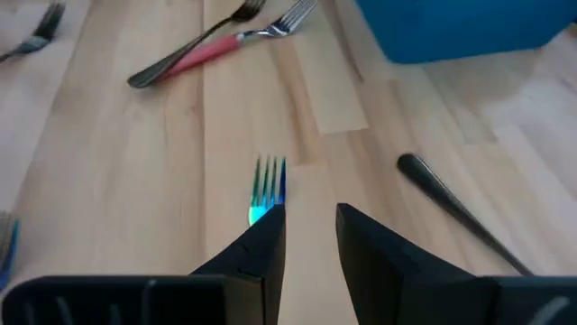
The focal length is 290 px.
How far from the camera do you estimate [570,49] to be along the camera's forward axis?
0.924ft

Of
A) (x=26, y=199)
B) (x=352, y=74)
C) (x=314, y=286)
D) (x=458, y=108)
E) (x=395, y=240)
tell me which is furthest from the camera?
(x=352, y=74)

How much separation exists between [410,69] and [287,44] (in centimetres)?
12.4

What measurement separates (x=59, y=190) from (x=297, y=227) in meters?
0.179

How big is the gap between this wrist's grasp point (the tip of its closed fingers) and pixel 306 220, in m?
0.091

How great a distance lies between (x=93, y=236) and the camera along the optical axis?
197 millimetres

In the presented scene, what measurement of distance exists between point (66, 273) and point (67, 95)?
17.3cm

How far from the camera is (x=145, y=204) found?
208mm

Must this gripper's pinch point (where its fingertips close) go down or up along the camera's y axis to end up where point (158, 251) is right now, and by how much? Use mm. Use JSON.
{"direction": "down", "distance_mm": 38}

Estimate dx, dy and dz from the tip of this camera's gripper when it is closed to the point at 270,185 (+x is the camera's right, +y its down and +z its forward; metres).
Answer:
(-0.022, -0.003, 0.103)

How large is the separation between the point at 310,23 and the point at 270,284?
0.310 metres

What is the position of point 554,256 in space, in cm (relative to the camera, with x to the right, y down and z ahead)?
(16.7, 5.7, 18.0)

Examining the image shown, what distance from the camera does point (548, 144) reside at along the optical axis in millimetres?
224

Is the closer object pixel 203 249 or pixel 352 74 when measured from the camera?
pixel 203 249

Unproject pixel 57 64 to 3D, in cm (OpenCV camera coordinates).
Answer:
(-23.4, -10.2, 29.5)

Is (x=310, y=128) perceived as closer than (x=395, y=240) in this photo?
No

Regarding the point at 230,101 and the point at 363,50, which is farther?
the point at 363,50

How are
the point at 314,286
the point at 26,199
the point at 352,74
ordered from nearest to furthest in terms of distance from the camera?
the point at 314,286, the point at 26,199, the point at 352,74

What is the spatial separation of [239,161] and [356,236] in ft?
0.510

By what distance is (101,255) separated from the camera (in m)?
0.189

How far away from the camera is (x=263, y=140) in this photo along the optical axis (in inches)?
9.24

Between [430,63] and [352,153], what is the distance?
0.134 m

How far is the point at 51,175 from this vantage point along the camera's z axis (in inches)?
8.82

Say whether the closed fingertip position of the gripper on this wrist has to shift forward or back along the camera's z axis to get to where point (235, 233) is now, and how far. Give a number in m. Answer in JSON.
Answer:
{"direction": "forward", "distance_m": 0.085}

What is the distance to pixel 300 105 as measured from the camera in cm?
25.4

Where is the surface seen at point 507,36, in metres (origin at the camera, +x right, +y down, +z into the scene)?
(0.201, -0.116, 0.263)

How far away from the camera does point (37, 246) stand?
0.636 feet
